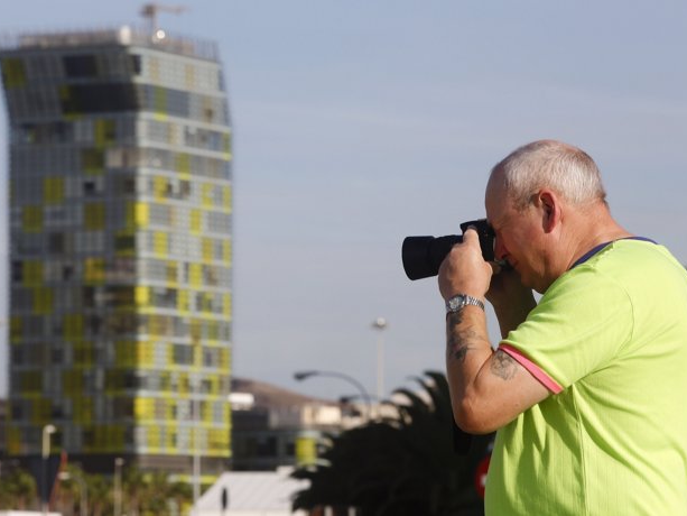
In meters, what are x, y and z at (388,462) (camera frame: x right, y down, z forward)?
(0.81, 3.67, 34.88)

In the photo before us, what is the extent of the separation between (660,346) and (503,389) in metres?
0.40

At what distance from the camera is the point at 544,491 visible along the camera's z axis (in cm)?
434

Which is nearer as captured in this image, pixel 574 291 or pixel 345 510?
pixel 574 291

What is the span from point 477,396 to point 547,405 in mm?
187

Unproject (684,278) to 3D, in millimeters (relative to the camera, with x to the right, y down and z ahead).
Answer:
(803, 49, 4582)

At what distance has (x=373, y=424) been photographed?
120ft

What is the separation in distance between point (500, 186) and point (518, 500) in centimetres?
74

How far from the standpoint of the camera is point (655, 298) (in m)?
4.43

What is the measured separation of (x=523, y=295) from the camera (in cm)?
493

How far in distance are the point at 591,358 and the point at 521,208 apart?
0.42m

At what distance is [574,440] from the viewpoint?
4350 mm

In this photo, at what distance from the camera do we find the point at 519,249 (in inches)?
180

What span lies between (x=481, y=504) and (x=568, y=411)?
23.9m

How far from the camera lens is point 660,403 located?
4.41m

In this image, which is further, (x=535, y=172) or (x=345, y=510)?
(x=345, y=510)

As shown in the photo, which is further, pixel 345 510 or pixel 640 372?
pixel 345 510

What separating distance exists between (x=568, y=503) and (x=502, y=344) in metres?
0.38

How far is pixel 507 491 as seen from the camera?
4.40 metres

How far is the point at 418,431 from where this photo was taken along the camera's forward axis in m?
35.1

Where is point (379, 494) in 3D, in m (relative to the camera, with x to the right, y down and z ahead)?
(0.65, 4.25, 34.97)
